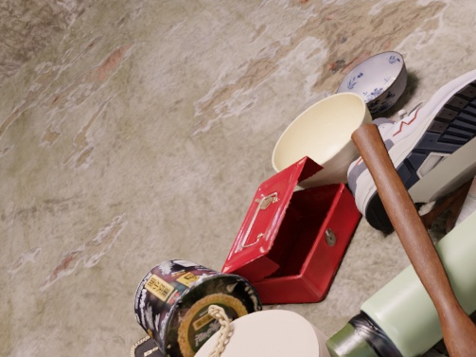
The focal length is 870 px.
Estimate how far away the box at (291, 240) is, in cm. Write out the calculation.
Edge pixels: (321, 167), (261, 301)
Actual size ≈ 18.6 cm
Size in pixels = sqrt((321 - 261)^2 + (301 - 167)^2) = 147 px
Distance from the camera = focal length * actual size / size in pixels = 870 * 18.6 / 147 = 110.1 cm
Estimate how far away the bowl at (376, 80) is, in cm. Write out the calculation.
Edge pixels: (402, 55), (368, 108)
Actual size ≈ 9.0 cm
Size in pixels = sqrt((402 - 368)^2 + (108 - 55)^2) = 63 px
Distance from the camera = focal length * actual size / size in pixels = 870 * 9.0 / 63 = 124.3 cm
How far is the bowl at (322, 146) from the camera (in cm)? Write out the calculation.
Edge pixels: (347, 92), (301, 188)
Actual size ≈ 14.4 cm
Size in pixels = sqrt((347 - 301)^2 + (188 - 92)^2) = 106 px
Distance from the camera = focal length * actual size / size in pixels = 870 * 14.4 / 106 = 118.2 cm
